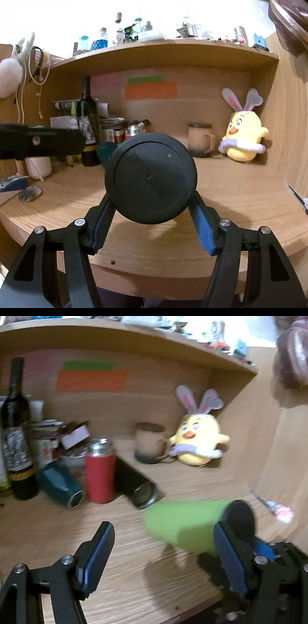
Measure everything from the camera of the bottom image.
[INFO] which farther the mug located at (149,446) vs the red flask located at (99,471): the mug
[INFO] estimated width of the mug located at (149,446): 4.0 inches
